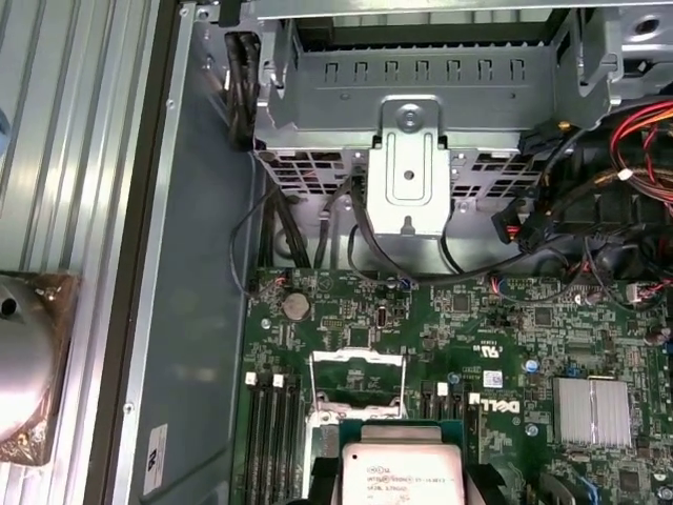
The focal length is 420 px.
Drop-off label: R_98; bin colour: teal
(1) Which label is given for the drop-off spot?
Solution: R_98
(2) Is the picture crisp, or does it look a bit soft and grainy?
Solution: A bit soft and grainy
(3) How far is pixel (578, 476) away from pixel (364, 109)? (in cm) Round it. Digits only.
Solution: 29
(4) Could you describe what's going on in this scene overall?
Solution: We're looking down into an open metal computer case with a green circuit board inside. A processor is held at the bottom edge of the view, near an open metal socket frame. Cables run along the top and right, and part of a rounded metallic object on a brown wrapping sits on a ridged metal surface at the left.
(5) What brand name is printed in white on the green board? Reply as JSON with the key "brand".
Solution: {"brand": "DELL"}
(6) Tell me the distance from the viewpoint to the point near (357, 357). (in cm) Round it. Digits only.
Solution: 31
